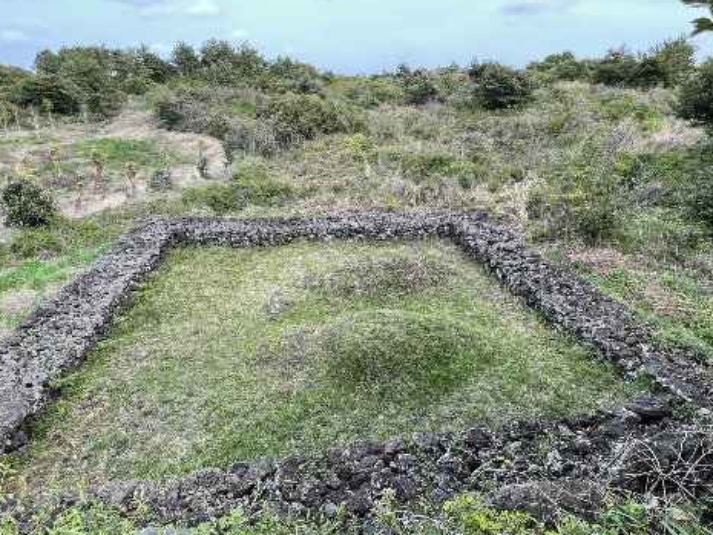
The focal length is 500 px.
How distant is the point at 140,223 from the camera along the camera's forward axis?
10991 millimetres

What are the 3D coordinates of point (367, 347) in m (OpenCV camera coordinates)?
(0.12, 0.94, 5.84)

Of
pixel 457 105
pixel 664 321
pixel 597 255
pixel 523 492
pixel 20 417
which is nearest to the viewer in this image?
pixel 523 492

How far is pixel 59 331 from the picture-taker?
6.67 m

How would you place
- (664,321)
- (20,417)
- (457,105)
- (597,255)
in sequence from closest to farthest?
(20,417)
(664,321)
(597,255)
(457,105)

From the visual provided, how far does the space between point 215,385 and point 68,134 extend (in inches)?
823

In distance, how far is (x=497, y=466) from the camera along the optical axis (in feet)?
13.7

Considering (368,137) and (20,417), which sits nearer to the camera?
(20,417)

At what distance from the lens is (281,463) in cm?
428

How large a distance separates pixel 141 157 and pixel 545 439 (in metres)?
16.8

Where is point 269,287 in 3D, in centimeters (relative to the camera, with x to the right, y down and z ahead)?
(-148, 33, 837)

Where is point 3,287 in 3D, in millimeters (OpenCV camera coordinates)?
(-6093, 342, 8515)

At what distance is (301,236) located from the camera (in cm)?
1069

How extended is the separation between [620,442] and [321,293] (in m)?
4.78

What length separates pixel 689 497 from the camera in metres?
2.81

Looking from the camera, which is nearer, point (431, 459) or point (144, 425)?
point (431, 459)

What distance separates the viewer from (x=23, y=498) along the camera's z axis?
3719 mm

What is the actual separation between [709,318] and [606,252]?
258 centimetres

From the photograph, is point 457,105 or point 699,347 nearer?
point 699,347

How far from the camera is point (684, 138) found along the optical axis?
14885mm

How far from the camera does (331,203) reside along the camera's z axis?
12.6m

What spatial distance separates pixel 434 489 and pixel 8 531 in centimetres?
275

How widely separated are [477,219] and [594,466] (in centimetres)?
755
